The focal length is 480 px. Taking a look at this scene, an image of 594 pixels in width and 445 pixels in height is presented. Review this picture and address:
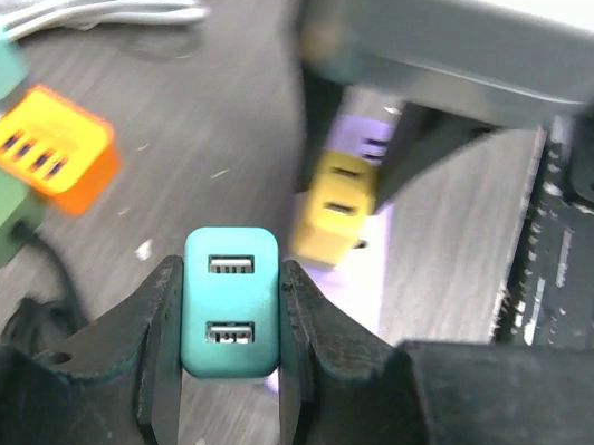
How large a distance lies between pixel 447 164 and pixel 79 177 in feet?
0.727

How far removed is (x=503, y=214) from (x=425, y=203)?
47 mm

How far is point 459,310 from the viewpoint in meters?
0.279

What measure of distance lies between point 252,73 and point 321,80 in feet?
0.592

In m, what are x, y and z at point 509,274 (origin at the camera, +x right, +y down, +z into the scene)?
(0.120, 0.030, 0.293)

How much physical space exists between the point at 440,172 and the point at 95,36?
0.813ft

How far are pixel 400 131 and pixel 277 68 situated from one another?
161 mm

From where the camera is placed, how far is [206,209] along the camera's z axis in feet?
0.914

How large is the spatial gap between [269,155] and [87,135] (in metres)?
0.109

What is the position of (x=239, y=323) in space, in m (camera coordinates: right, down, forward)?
(-0.015, 0.026, 0.124)

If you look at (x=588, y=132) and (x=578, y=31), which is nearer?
(x=578, y=31)

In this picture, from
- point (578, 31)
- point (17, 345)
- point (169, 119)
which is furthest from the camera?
point (169, 119)

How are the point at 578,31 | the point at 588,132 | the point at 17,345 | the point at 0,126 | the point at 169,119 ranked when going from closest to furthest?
the point at 578,31 < the point at 17,345 < the point at 0,126 < the point at 169,119 < the point at 588,132

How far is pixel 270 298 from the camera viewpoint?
126 mm

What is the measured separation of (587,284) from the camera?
0.973ft

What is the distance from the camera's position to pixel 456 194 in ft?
1.013

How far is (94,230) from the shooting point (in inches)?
10.32

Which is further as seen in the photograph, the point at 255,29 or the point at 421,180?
the point at 255,29

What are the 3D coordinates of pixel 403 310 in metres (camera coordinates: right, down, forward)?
(0.057, 0.048, 0.273)

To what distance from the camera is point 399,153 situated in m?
0.192

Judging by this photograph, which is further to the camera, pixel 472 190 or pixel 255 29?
pixel 255 29

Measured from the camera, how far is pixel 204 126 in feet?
0.988

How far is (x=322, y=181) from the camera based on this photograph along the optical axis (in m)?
0.210
